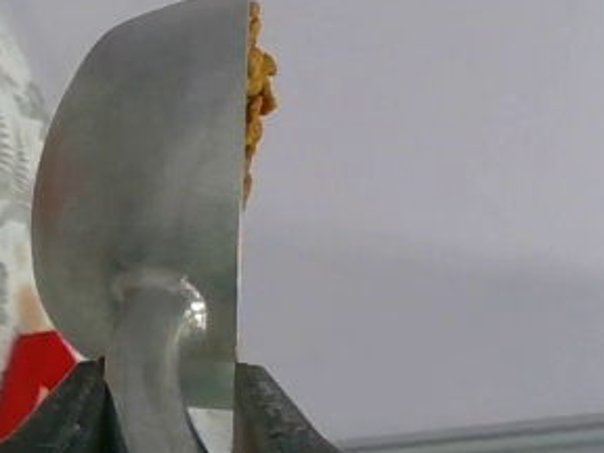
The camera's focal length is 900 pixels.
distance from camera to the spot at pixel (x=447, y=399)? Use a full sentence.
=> The camera is separated from the spot at pixel (x=447, y=399) by 1.04 meters.
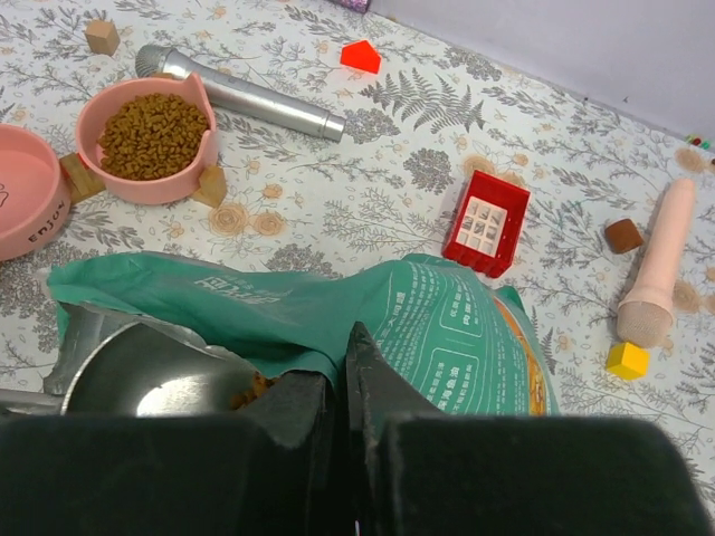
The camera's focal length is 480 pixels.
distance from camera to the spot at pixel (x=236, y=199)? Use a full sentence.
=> The camera is separated from the spot at pixel (x=236, y=199) by 0.50 meters.
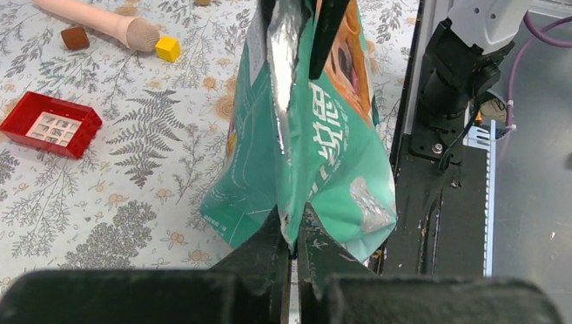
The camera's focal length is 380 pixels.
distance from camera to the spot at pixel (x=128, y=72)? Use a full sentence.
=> The camera is separated from the spot at pixel (x=128, y=72) by 0.57 meters.
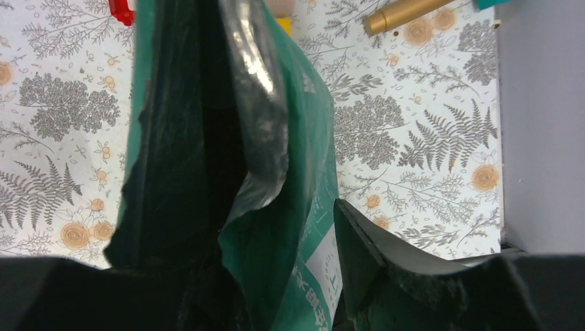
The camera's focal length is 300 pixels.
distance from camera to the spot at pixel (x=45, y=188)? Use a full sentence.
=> The camera is separated from the spot at pixel (x=45, y=188) by 0.42 meters.
